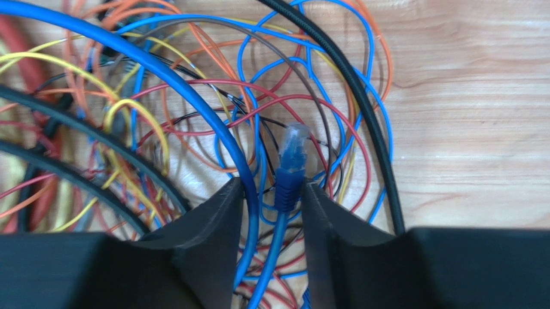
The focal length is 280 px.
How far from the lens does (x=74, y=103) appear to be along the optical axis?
140mm

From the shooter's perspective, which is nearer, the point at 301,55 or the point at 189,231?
the point at 189,231

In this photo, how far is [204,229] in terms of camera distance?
0.263 ft

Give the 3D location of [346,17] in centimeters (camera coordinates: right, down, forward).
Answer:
(3.8, -6.9, 14.0)

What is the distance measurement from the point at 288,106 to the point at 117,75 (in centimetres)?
8.9

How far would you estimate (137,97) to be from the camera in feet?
0.458

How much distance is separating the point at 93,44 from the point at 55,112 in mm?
39

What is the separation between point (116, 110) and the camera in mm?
137

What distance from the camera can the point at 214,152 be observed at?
5.97 inches

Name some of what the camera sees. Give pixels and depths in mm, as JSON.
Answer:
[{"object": "blue plug", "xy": [290, 174], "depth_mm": 128}]

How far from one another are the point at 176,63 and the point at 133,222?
86 millimetres

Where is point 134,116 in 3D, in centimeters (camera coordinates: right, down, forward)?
(-7.1, -1.9, 14.3)

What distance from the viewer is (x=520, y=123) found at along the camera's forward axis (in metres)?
0.146

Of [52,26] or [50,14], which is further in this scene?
[52,26]

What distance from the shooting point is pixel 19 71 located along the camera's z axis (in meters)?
0.147

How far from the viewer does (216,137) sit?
14.9 cm

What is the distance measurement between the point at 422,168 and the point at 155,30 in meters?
0.156

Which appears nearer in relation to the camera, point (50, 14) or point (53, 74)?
point (50, 14)
